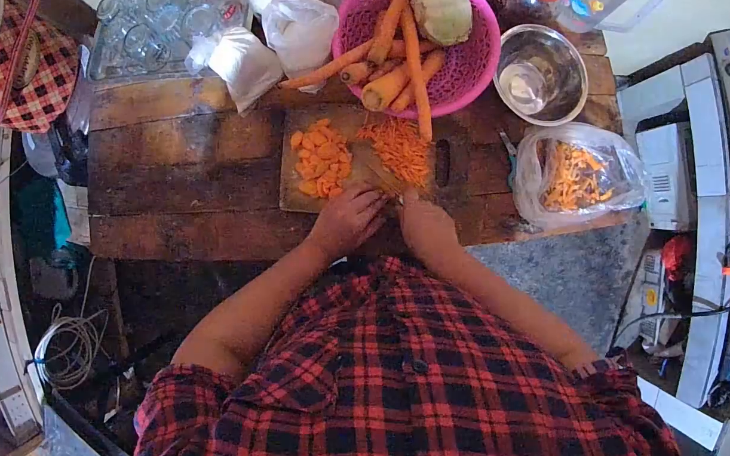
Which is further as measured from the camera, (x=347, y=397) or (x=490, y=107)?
(x=490, y=107)

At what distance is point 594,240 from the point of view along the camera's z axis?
1.426 m

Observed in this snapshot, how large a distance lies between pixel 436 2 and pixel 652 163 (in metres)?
1.482

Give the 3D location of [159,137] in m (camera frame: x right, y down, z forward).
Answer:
(-0.390, -0.154, 0.603)

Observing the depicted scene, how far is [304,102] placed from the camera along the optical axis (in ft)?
1.948

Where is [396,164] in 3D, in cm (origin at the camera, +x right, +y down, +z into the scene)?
(4.8, -9.8, 56.7)

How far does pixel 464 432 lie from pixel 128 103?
2.529 ft

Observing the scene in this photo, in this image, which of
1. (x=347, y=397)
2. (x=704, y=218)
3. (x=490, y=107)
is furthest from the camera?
(x=704, y=218)

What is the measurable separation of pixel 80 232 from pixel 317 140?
1300 mm

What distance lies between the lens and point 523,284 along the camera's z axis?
1419mm

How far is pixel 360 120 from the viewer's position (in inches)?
22.66

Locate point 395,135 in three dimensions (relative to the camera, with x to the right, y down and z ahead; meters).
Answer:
(0.047, -0.145, 0.564)

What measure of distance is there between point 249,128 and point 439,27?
0.355 m

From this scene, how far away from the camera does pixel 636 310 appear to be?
4.767 ft

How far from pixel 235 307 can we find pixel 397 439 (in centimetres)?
31.8

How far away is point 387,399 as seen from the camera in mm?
217

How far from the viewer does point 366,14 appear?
55.8 centimetres

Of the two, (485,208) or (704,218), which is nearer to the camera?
(485,208)

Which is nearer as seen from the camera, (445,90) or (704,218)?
(445,90)

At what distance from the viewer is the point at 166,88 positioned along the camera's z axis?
60.8 centimetres

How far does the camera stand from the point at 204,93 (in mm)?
597

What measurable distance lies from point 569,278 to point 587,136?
111.2 cm

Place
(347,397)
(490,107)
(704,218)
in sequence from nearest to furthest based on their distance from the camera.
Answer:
1. (347,397)
2. (490,107)
3. (704,218)
